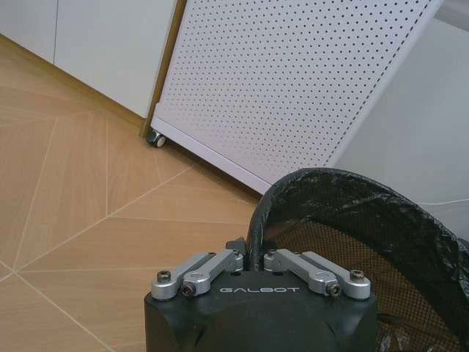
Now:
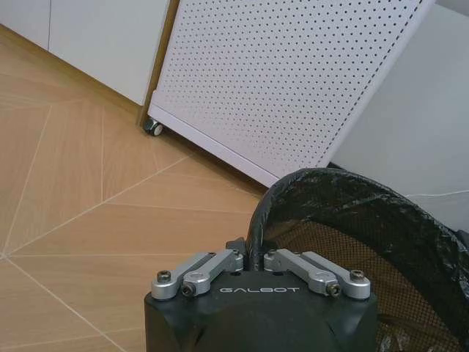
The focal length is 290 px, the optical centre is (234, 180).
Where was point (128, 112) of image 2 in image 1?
[132, 124]
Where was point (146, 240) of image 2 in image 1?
[150, 253]
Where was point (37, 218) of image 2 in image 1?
[45, 233]
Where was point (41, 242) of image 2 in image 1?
[49, 257]
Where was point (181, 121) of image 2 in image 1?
[183, 133]
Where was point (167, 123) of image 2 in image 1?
[169, 135]
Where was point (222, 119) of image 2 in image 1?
[224, 132]
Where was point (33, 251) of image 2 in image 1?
[41, 266]
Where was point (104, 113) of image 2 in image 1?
[108, 125]
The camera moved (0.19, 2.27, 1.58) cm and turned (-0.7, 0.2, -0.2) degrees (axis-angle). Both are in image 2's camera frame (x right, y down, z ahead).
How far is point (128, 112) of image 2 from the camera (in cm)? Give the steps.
Match in image 1: (132, 124)
Lens distortion: small
With the camera's turn undone = (132, 124) rotated by (0.7, -0.2, 0.2) degrees = (131, 120)
Parallax in y = 120 - 112 = 8 px, too small to triangulate
Depth ≈ 96.3 cm
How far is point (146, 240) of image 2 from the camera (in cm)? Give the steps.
Match in image 1: (150, 253)
Lens distortion: small
With the camera's turn undone = (150, 253) rotated by (0.7, -0.2, 0.2) degrees = (149, 249)
Parallax in y = 249 - 240 = 9 px, too small to triangulate
Depth ≈ 58.2 cm
